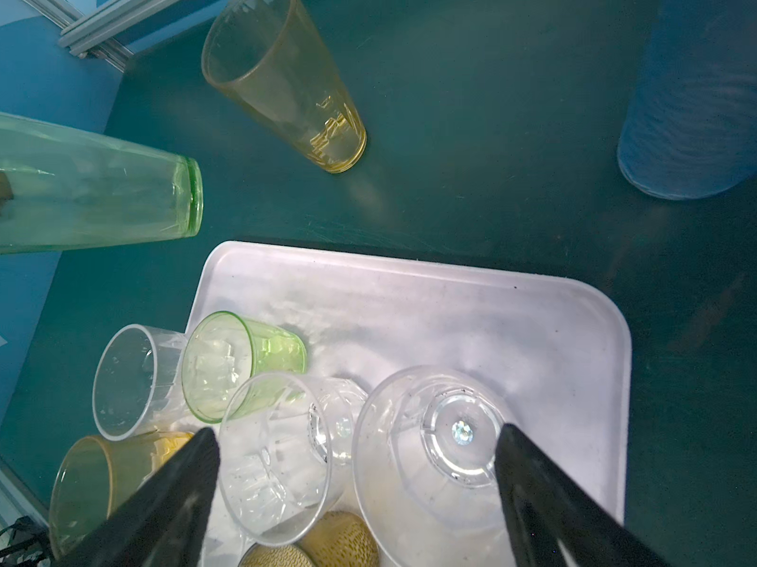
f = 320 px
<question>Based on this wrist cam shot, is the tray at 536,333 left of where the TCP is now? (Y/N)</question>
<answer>N</answer>
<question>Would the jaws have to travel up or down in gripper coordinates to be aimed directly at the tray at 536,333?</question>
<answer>down</answer>
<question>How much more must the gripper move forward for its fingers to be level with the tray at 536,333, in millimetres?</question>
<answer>~112 millimetres</answer>
